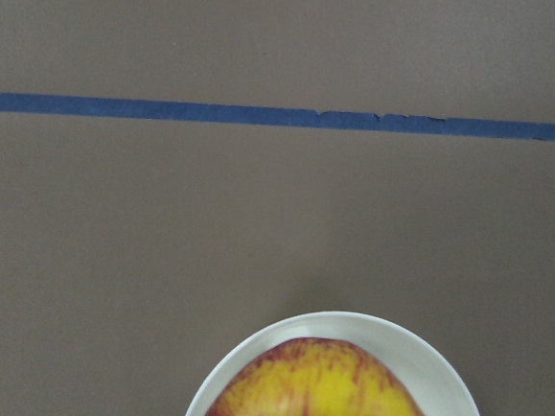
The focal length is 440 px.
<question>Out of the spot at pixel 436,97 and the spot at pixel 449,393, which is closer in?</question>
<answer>the spot at pixel 449,393</answer>
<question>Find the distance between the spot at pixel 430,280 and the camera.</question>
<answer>about 8.9 inches</answer>
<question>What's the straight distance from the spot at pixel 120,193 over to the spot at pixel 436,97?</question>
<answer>about 6.8 inches</answer>
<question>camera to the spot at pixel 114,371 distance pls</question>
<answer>about 8.4 inches</answer>
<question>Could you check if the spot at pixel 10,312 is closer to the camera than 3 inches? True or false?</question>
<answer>false</answer>
